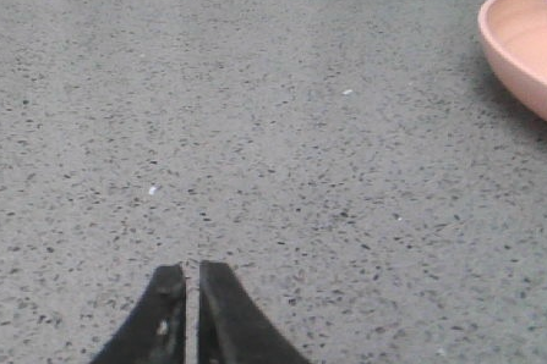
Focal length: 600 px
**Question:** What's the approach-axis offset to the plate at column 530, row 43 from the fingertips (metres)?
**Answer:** 0.223 m

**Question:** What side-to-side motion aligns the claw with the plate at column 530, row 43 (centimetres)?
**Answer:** 18.2 cm to the right

